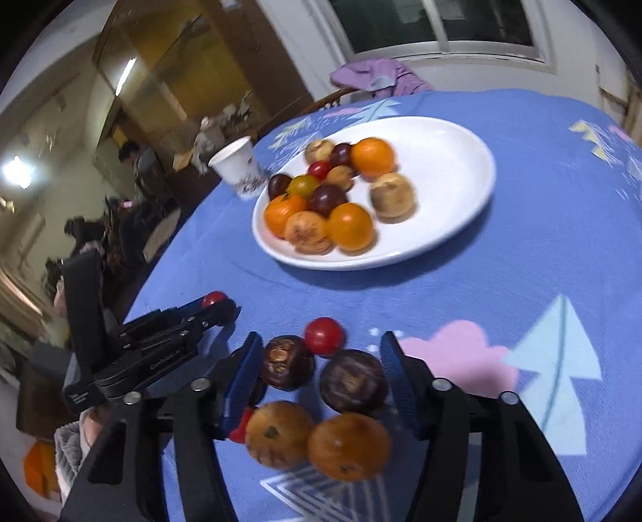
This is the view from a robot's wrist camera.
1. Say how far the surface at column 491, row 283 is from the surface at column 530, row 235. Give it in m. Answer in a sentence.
The real-world distance between the surface at column 491, row 283 and the surface at column 530, row 235 is approximately 0.06 m.
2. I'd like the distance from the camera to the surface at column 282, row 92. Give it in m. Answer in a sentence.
The camera is separated from the surface at column 282, row 92 by 1.01 m.
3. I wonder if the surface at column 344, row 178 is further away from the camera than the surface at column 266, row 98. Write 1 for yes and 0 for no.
0
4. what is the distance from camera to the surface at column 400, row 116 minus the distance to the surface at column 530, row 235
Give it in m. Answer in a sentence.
Measured from the camera, the surface at column 400, row 116 sits behind the surface at column 530, row 235 by 0.19 m.
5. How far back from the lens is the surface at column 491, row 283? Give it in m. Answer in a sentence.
The estimated depth of the surface at column 491, row 283 from the camera is 0.15 m.
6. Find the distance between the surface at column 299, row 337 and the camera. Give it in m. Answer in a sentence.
The surface at column 299, row 337 has a depth from the camera of 0.17 m.
